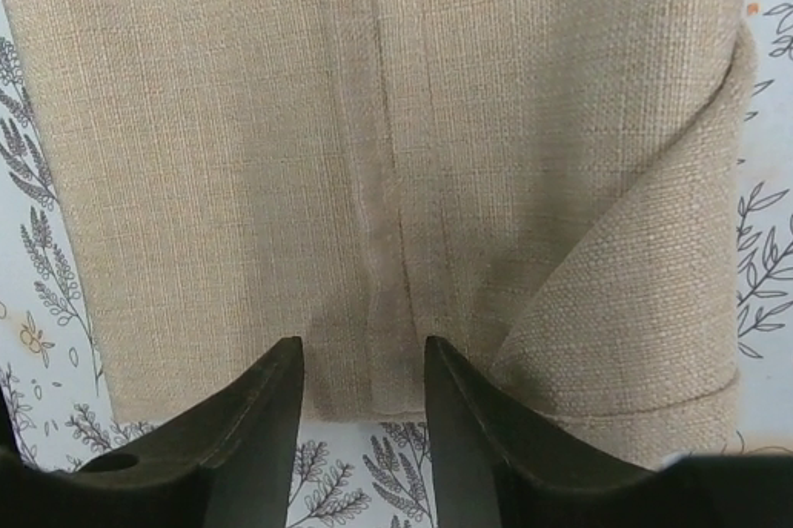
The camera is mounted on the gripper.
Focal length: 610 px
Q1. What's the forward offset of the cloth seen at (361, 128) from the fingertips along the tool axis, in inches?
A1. Approximately 1.5 inches.

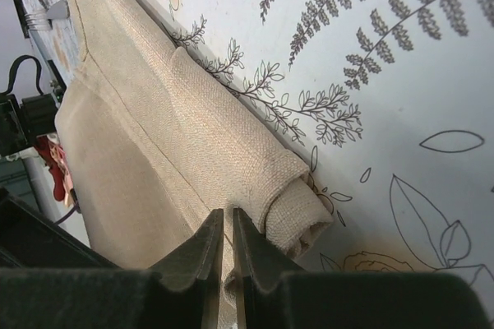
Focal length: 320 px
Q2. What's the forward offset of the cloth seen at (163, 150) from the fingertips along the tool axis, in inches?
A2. Approximately 2.2 inches.

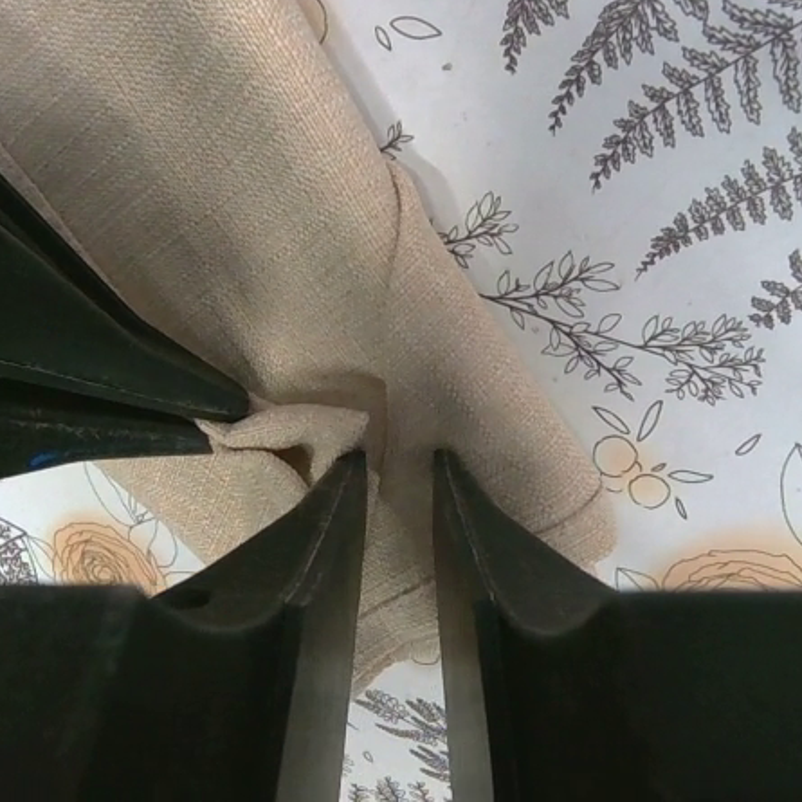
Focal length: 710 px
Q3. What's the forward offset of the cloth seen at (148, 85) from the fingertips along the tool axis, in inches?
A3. Approximately 2.0 inches.

